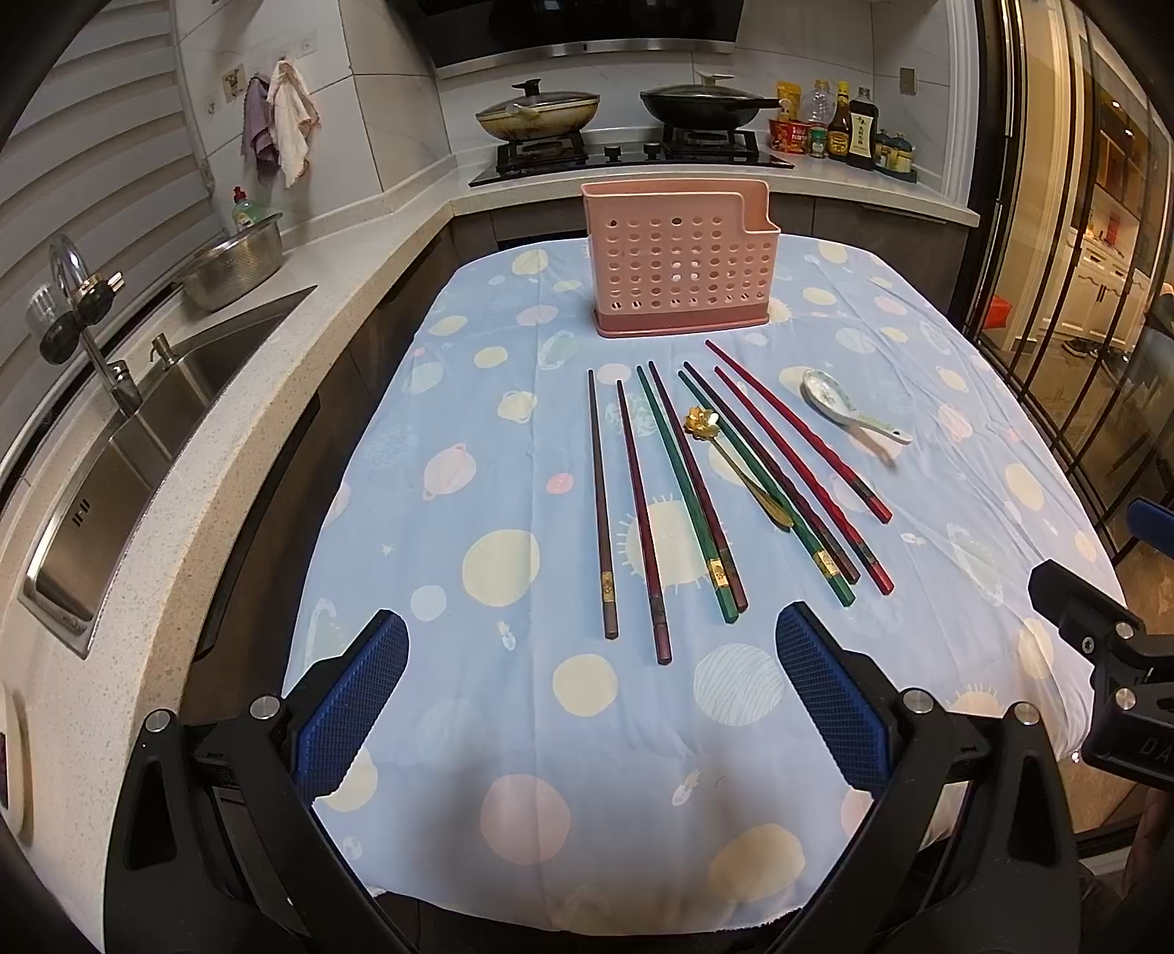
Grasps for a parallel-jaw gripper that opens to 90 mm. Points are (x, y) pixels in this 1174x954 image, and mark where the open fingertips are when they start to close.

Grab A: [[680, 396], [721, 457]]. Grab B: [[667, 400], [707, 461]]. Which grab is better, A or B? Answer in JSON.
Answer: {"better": "A", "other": "slips"}

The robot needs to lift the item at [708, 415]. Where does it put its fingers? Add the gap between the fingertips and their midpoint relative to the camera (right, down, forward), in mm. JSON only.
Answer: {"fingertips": [[671, 420], [732, 427]], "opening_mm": 47, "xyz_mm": [86, -40, 335]}

